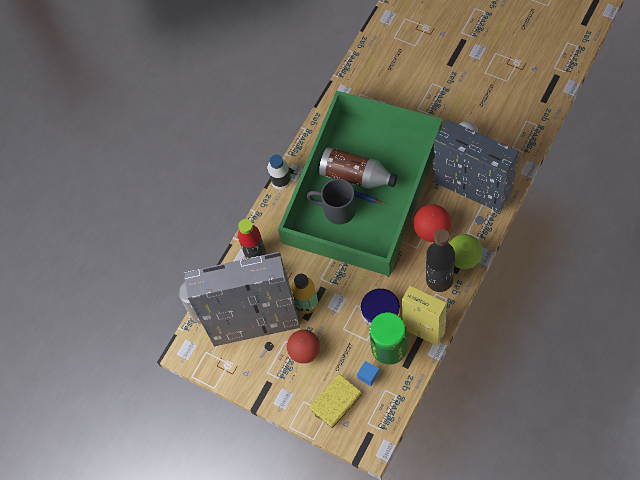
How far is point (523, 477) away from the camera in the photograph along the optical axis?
2994mm

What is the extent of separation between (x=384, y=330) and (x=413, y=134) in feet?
1.811

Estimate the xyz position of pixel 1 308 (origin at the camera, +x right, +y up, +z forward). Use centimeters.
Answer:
(-102.2, -22.0, 335.9)

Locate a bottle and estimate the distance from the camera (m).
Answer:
(355, 169), 2.374 m

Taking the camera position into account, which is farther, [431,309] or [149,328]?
[149,328]

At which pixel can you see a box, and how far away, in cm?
[424,315], 212.7 cm

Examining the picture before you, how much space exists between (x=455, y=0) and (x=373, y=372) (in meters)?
1.003

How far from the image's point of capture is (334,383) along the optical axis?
2213 millimetres

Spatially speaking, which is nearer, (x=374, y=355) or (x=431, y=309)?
(x=431, y=309)

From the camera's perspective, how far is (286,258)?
2371 millimetres

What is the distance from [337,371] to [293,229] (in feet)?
1.162

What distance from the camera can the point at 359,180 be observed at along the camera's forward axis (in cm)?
237.9

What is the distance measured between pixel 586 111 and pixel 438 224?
1.393 m

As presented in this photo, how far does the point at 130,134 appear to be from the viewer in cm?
359.2

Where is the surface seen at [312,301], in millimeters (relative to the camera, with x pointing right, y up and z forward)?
(-16, -133, 2262)

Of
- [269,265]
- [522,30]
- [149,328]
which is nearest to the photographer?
[269,265]

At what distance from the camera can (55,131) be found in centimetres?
362.3

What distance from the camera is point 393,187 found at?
2.419 m

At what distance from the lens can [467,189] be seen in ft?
7.738
